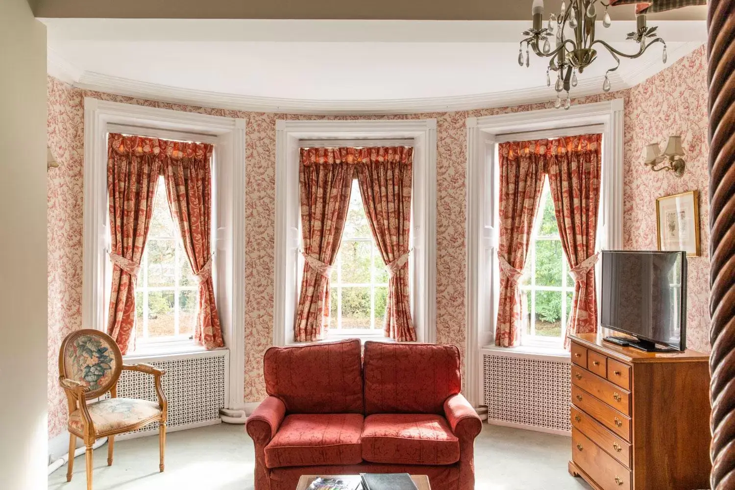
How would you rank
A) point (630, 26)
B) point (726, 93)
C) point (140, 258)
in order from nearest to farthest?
point (726, 93) < point (630, 26) < point (140, 258)

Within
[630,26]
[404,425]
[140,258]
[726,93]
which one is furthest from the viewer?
[140,258]

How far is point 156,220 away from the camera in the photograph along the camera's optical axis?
487cm

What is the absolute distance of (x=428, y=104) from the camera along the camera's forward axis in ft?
16.0

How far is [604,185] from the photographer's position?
4.50 metres

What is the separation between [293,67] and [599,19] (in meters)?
2.23

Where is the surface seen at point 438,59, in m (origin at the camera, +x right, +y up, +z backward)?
(0.53, 1.40, -3.85)

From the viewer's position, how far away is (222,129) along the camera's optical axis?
4.84m

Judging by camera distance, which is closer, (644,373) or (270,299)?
(644,373)

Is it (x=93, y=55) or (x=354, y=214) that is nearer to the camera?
(x=93, y=55)

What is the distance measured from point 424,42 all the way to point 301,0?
32.0 inches

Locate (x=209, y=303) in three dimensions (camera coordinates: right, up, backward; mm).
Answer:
(-1506, -555, -4891)

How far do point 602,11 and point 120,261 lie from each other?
409cm

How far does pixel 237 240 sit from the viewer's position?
4.82 metres

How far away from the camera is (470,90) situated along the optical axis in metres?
4.62

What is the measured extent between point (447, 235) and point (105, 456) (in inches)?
136

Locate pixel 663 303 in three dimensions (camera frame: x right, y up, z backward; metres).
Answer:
(1.74, -0.34, -3.01)

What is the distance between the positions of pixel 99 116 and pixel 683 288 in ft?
14.7

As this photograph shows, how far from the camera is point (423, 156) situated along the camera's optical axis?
502cm

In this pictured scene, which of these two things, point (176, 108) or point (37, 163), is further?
point (176, 108)

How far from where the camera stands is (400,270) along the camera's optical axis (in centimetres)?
516

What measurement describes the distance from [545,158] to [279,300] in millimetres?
2878

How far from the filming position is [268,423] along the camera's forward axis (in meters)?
3.16
